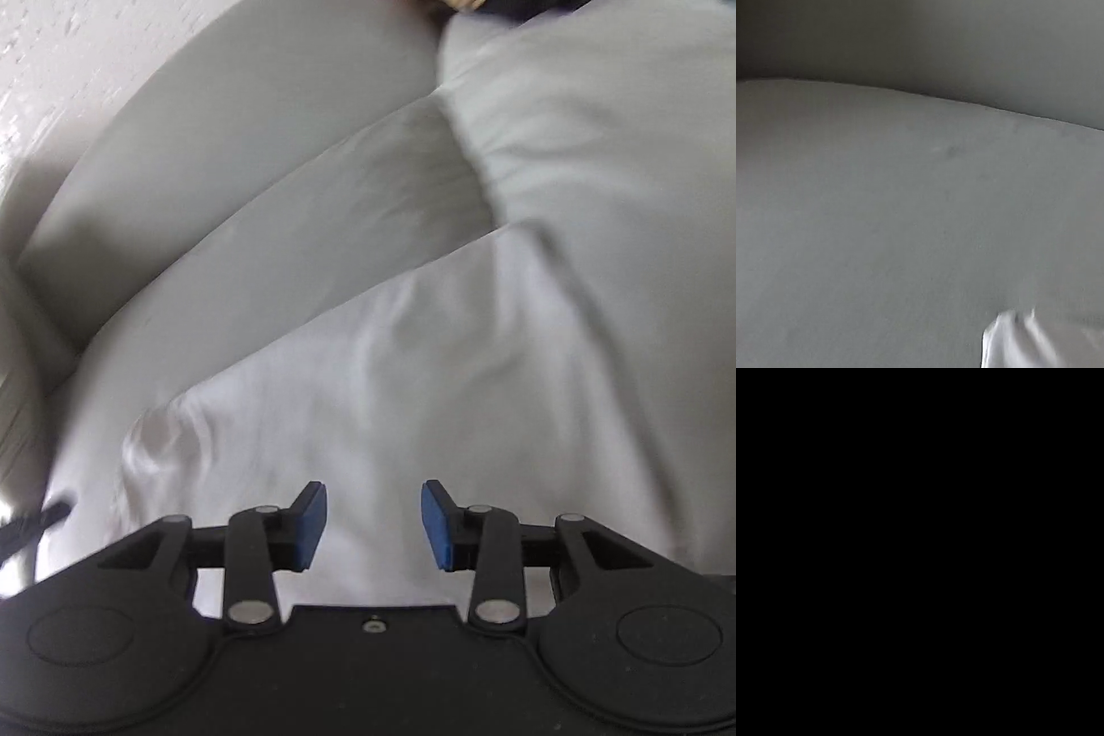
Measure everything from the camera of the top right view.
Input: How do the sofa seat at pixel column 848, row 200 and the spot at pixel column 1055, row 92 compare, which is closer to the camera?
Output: It looks like the sofa seat at pixel column 848, row 200 is nearer.
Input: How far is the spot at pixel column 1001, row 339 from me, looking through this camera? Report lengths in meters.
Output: It's about 0.254 m away.
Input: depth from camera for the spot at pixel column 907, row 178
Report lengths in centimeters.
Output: Depth: 39.2 cm.
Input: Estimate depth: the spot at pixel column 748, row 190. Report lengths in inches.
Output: Its depth is about 14.7 in.
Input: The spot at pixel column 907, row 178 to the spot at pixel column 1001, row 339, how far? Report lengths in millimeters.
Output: approx 175 mm
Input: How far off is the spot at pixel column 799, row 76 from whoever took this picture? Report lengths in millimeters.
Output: Roughly 578 mm.
